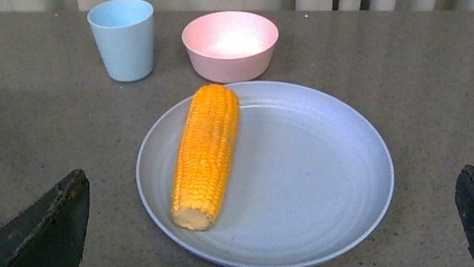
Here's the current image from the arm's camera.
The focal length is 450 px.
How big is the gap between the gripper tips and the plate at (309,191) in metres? 0.308 m
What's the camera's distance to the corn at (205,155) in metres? 0.374 m
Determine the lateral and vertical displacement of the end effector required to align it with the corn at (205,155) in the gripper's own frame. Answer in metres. left: 0.033 m, then down: 0.172 m
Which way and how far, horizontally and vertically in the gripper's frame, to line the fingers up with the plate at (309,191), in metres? right: 0.058 m, then down: 0.212 m
